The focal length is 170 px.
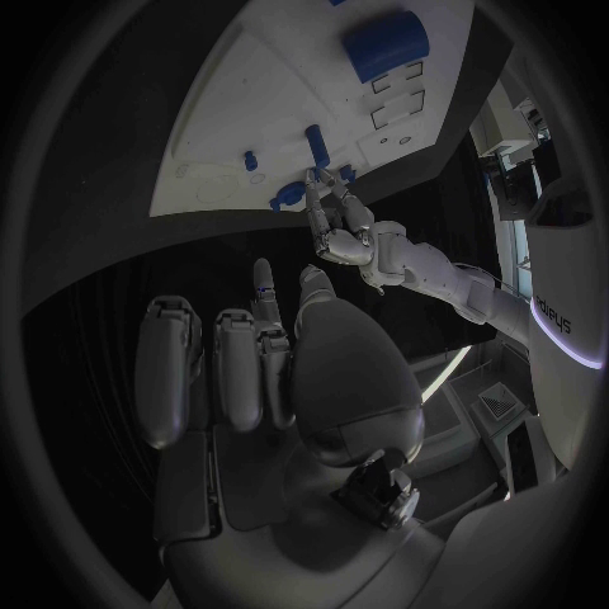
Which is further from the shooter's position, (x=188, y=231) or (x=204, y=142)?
(x=188, y=231)

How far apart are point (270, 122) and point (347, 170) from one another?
0.198 m

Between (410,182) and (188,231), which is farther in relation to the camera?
(410,182)

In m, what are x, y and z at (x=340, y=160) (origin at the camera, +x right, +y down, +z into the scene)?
(0.069, -0.200, 0.253)

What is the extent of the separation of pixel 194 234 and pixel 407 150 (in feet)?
1.545

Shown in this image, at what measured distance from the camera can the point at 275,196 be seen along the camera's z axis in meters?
0.313

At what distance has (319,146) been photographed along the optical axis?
0.490ft

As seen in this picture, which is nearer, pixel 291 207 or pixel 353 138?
pixel 353 138

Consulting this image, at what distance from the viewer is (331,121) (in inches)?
5.73

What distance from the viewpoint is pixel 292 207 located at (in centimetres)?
41.8

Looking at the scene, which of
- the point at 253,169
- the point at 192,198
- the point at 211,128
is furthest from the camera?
the point at 192,198

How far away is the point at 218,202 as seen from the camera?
24.1cm

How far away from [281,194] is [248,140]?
0.172 meters

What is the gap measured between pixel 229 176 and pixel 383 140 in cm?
24.5

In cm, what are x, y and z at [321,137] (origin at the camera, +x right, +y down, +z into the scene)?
(2.3, -14.4, 15.1)

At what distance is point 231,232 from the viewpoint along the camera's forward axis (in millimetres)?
413

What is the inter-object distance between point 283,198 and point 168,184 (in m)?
0.210

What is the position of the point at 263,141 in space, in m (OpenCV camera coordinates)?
(-0.039, -0.135, 0.144)

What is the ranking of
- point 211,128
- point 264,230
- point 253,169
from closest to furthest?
point 211,128, point 253,169, point 264,230

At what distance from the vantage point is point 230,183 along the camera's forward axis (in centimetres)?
20.8

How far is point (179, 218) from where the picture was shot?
0.224 metres

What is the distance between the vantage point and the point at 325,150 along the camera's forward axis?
5.94 inches
